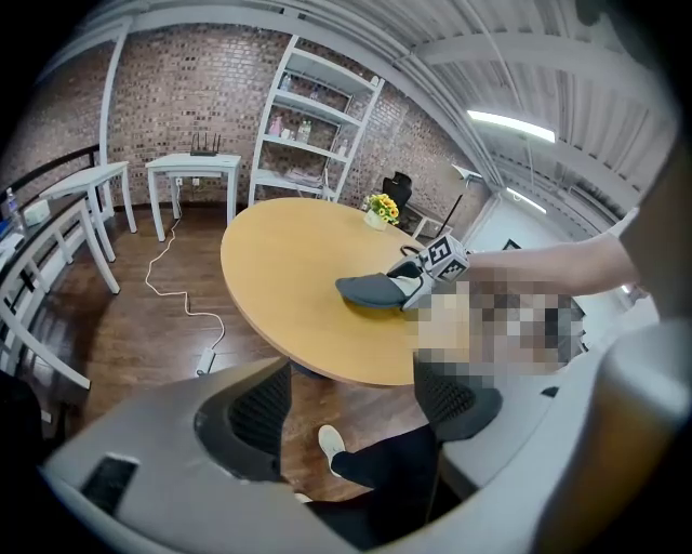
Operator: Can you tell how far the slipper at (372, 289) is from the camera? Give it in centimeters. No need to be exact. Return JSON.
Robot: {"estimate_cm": 38}
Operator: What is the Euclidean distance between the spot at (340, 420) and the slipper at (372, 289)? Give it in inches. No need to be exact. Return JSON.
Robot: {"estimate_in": 36}
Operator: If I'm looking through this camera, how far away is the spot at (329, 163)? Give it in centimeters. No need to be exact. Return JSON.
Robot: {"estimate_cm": 228}
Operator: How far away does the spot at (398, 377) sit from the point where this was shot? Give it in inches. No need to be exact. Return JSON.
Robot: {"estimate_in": 12}
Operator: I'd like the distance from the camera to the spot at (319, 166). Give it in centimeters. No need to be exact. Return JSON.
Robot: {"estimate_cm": 222}
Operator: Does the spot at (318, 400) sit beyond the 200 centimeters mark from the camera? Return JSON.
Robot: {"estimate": false}
